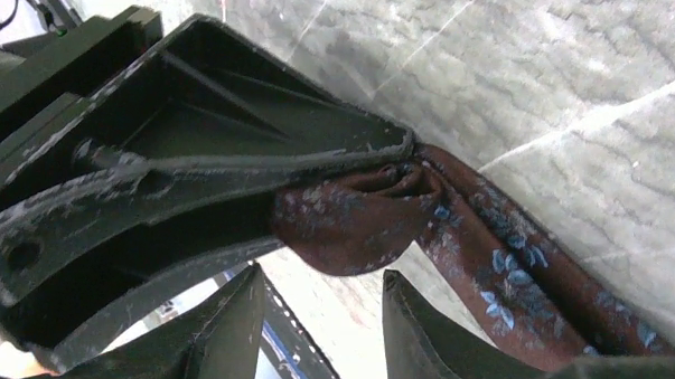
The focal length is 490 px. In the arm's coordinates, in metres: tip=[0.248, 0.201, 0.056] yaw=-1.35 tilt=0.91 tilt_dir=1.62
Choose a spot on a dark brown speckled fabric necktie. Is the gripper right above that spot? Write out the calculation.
Dark brown speckled fabric necktie: pixel (349, 221)
Going straight down, the gripper lands at: (336, 268)
Gap right in the picture ≈ 0.001 m
Gap up in the picture ≈ 0.018 m
Picture right, in the arm's axes = (cos(yaw), sin(yaw)) = (cos(-1.35), sin(-1.35)) = (0.219, -0.976)
Picture up, in the arm's axes = (-sin(yaw), cos(yaw)) = (0.976, 0.219)
Move = gap right × picture right + gap up × picture up = 0.001 × (0.219, -0.976) + 0.018 × (0.976, 0.219) = (0.018, 0.003) m
Target = tip + move = (0.248, 0.201) + (0.018, 0.003) = (0.266, 0.204) m
Length of the move = √(0.018² + 0.003²) = 0.018 m
Lined up (within 0.02 m)? 0.018 < 0.02, so yes
